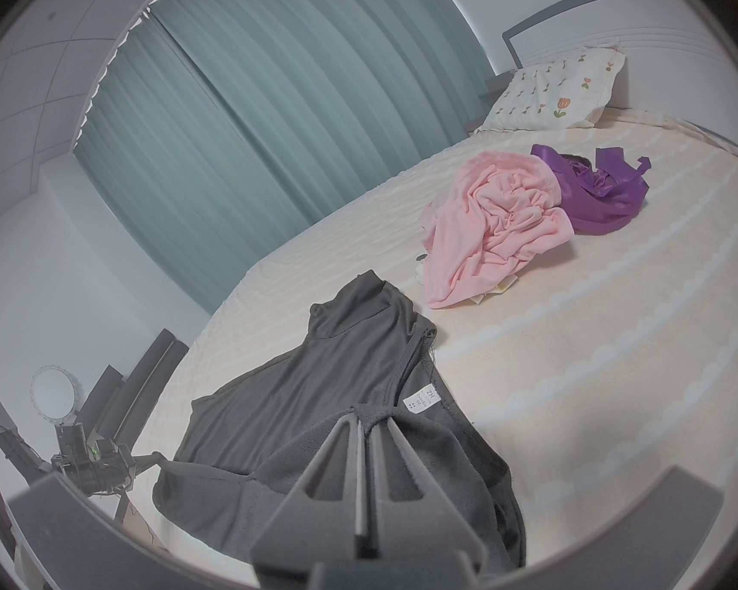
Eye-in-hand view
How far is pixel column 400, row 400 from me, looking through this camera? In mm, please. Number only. 211
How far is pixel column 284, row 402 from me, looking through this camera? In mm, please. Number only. 286
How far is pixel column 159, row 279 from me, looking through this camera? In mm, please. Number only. 1778
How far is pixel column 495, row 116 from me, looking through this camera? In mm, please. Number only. 769
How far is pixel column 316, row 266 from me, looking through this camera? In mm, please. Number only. 667
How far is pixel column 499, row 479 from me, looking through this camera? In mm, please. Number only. 116
